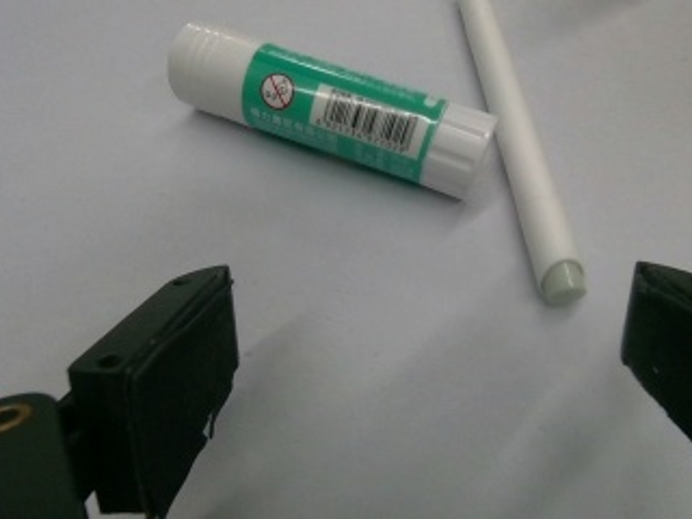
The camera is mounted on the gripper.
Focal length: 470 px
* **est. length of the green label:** 5.6 cm
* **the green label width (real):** 2.3 cm
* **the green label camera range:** 13.1 cm
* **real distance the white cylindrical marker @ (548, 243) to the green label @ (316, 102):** 7.4 cm
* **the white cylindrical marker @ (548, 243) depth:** 12.4 cm
